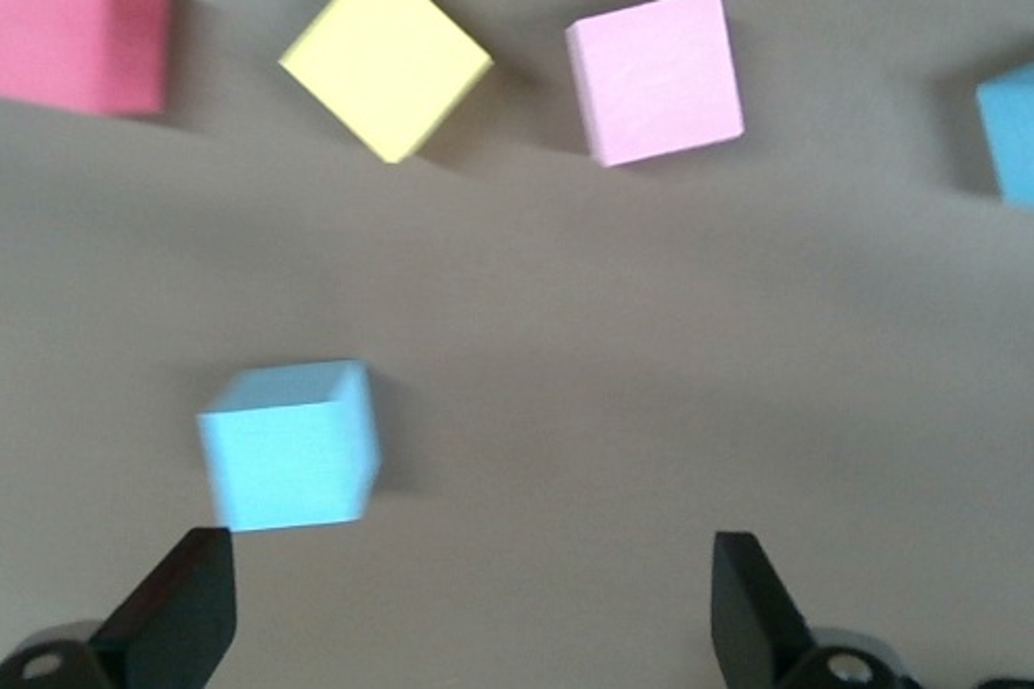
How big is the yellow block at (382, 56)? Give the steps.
Real span ≈ 6.4 cm
Endpoints: (327, 6), (445, 115)
Span in pixels = √((445 − 327)² + (115 − 6)²) = 161 px
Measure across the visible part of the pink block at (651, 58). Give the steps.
Real span ≈ 6.2 cm
Endpoints: (640, 5), (673, 152)
Span in pixels = √((673 − 640)² + (152 − 5)²) = 151 px
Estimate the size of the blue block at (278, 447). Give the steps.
Real span ≈ 8.5 cm
Endpoints: (207, 456), (376, 437)
Span in pixels = √((376 − 207)² + (456 − 437)²) = 170 px
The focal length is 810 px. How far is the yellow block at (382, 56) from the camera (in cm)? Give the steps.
Depth = focal length × real span / span in pixels = 810 × 6.4 / 161 = 32.2 cm
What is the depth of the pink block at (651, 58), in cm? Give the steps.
Depth = focal length × real span / span in pixels = 810 × 6.2 / 151 = 33.3 cm
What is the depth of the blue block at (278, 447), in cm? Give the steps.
Depth = focal length × real span / span in pixels = 810 × 8.5 / 170 = 40.5 cm
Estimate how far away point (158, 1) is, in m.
0.377
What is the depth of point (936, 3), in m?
0.388
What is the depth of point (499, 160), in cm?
40.3
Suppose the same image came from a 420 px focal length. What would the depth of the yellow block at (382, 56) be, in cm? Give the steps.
Depth = focal length × real span / span in pixels = 420 × 6.4 / 161 = 16.7 cm
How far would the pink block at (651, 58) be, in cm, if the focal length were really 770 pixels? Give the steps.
Depth = focal length × real span / span in pixels = 770 × 6.2 / 151 = 31.6 cm
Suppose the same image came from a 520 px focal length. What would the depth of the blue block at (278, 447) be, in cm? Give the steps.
Depth = focal length × real span / span in pixels = 520 × 8.5 / 170 = 26.0 cm
